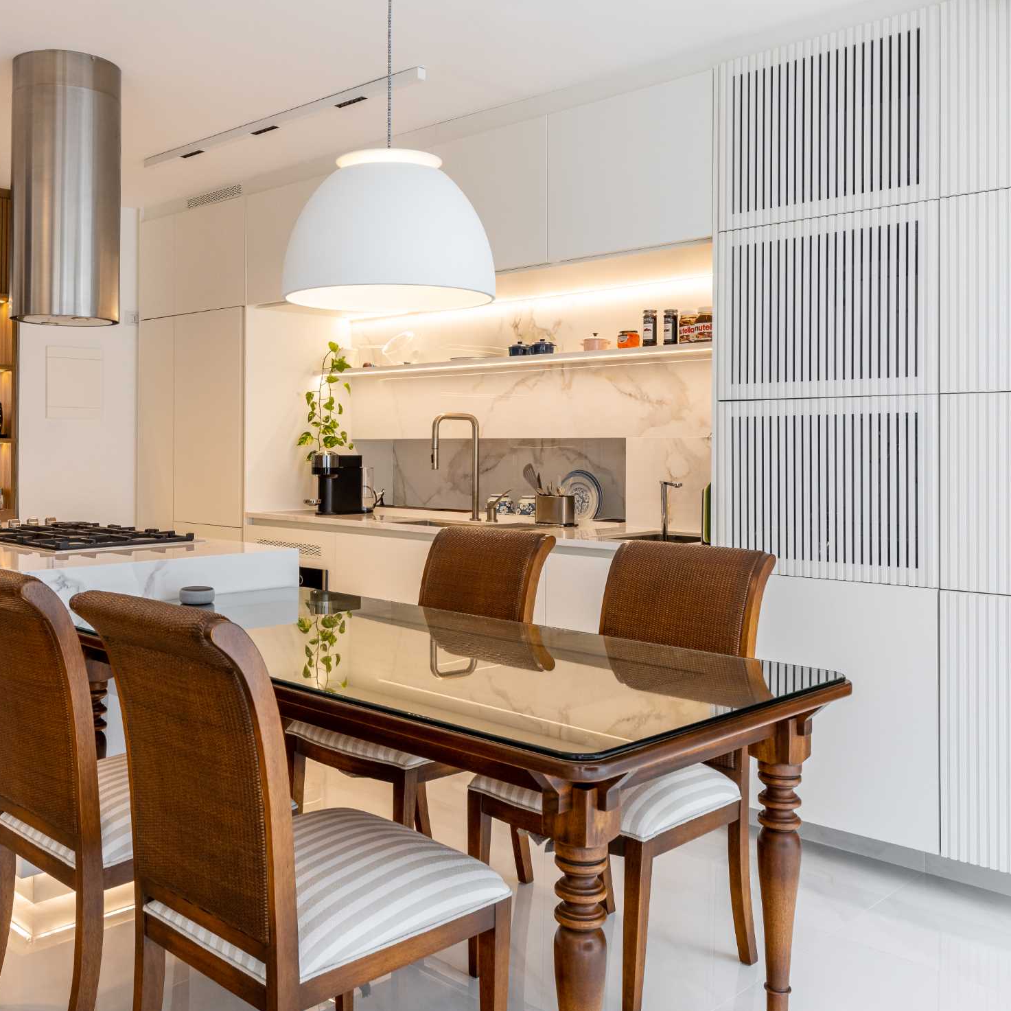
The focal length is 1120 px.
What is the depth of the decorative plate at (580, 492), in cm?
469.5
